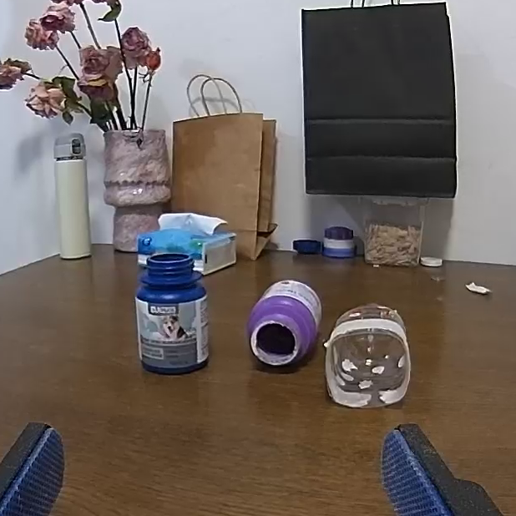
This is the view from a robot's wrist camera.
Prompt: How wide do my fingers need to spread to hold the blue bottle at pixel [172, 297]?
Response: 6.1 cm.

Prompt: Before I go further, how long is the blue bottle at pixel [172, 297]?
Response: 10.4 cm.

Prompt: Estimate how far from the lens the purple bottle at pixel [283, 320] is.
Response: 43.3 cm.

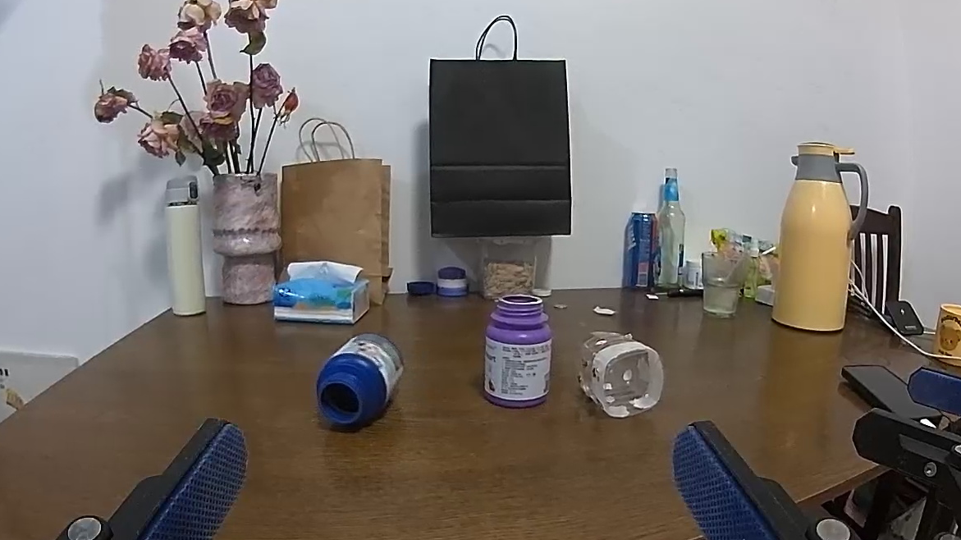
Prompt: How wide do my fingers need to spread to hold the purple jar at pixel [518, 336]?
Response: 6.2 cm.

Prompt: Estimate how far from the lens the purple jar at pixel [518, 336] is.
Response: 45.8 cm.

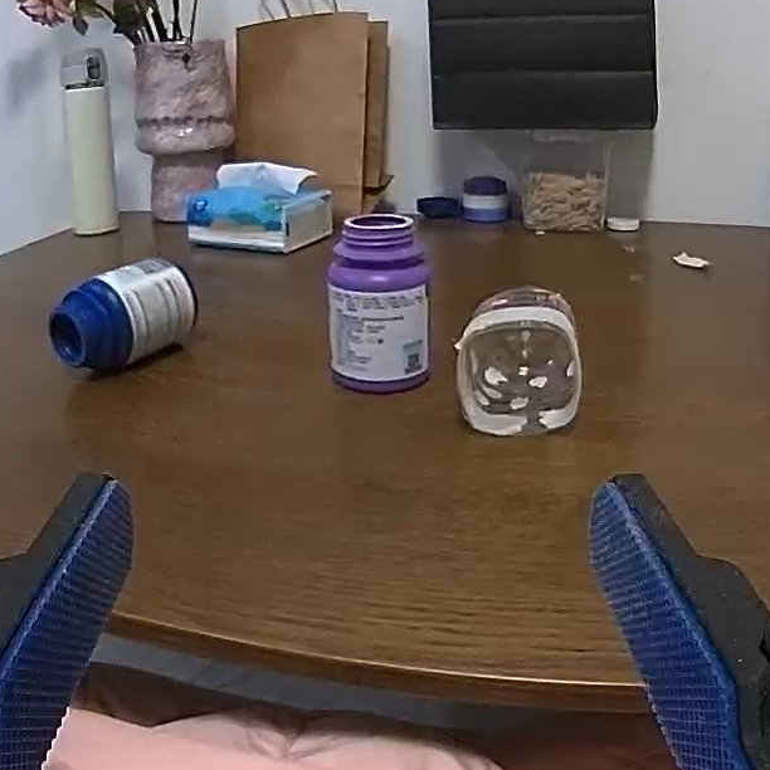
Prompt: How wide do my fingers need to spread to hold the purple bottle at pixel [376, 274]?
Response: 5.7 cm.

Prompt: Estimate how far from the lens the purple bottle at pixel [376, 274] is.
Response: 44.9 cm.

